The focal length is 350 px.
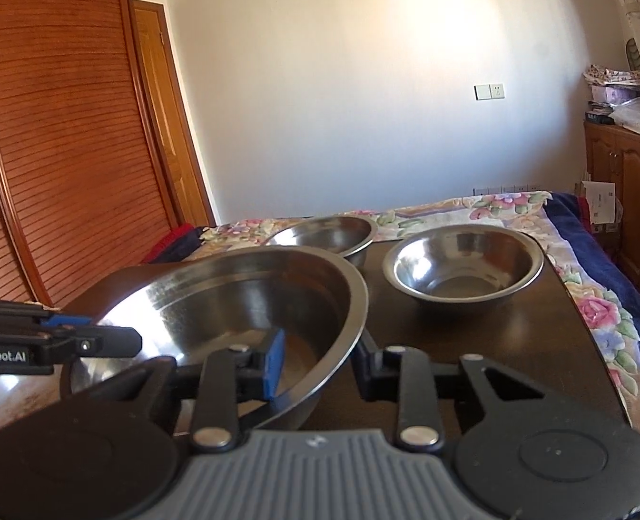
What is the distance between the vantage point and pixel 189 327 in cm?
20.4

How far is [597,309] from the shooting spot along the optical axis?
543 mm

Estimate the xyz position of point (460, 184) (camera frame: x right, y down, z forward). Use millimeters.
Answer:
(812, -431, 1894)

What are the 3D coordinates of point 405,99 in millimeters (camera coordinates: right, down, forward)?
(478, -895, 1789)

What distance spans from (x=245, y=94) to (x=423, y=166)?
119.2cm

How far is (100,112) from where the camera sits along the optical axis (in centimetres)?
100.3

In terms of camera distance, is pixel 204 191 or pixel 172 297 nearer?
pixel 172 297

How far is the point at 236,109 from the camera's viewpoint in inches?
82.62

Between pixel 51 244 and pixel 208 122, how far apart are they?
5.327 ft

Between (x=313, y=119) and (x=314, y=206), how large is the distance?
0.555m

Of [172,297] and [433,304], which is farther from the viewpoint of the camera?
[433,304]

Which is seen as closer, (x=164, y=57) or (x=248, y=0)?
(x=248, y=0)

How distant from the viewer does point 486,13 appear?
1421 mm

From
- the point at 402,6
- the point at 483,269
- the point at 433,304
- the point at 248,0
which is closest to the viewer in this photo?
the point at 433,304

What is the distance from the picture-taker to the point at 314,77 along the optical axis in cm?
187.9

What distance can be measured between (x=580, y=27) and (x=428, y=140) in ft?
4.025

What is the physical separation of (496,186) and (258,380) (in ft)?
6.796

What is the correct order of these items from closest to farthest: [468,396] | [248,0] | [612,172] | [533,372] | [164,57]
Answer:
[468,396], [533,372], [612,172], [248,0], [164,57]

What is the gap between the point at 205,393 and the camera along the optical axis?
7.0cm

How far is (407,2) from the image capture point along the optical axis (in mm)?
1531

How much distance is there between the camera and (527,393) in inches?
2.62

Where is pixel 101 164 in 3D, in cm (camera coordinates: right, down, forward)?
(-76.3, -32.8, 102.8)

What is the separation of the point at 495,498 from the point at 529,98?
210.5 centimetres
